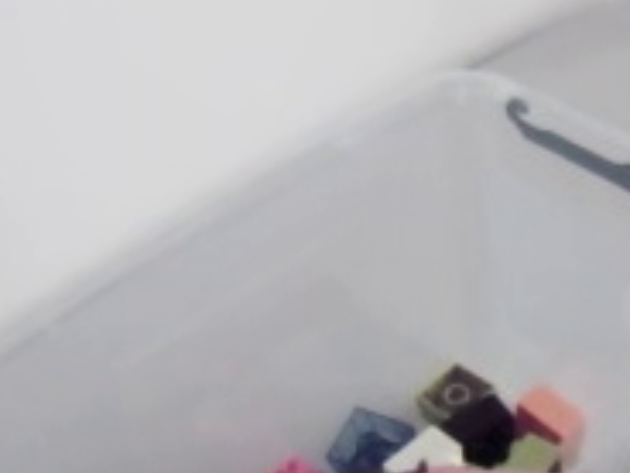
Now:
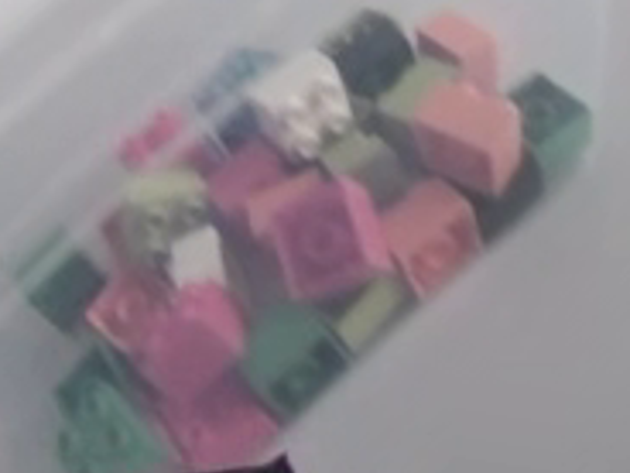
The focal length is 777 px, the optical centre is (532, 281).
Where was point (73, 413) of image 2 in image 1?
out of view
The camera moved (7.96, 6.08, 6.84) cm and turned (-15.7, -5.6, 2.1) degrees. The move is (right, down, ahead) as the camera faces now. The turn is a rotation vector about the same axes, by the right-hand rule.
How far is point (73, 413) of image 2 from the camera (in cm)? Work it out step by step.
In image 1: out of view, so can't triangulate
Depth ≈ 17.7 cm
